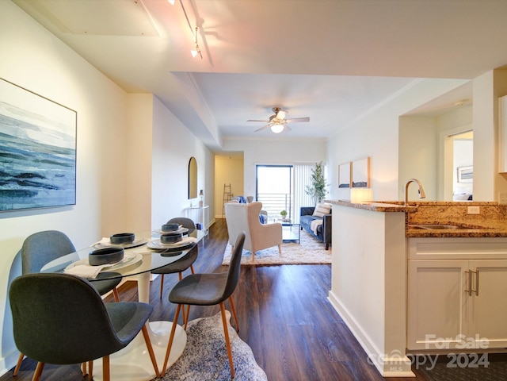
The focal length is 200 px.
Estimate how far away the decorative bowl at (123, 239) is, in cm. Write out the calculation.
Edge pixels: (109, 239), (134, 238)
Real span ≈ 18.6 cm
Span in pixels = √((134 − 109)² + (239 − 238)²) = 25 px
Depth = focal length × real span ÷ span in pixels = 200 × 18.6 ÷ 25 = 148.8 cm
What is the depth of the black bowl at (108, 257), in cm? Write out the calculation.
Edge pixels: (88, 258), (124, 254)
Real span ≈ 20.5 cm
Span in pixels = √((124 − 88)² + (258 − 254)²) = 36 px
Depth = focal length × real span ÷ span in pixels = 200 × 20.5 ÷ 36 = 113.9 cm
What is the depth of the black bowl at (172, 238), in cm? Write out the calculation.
Edge pixels: (160, 238), (182, 237)
Real span ≈ 16.5 cm
Span in pixels = √((182 − 160)² + (238 − 237)²) = 22 px
Depth = focal length × real span ÷ span in pixels = 200 × 16.5 ÷ 22 = 150.0 cm
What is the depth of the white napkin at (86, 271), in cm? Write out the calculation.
Edge pixels: (63, 273), (109, 265)
Real span ≈ 24.5 cm
Span in pixels = √((109 − 63)² + (273 − 265)²) = 47 px
Depth = focal length × real span ÷ span in pixels = 200 × 24.5 ÷ 47 = 104.3 cm
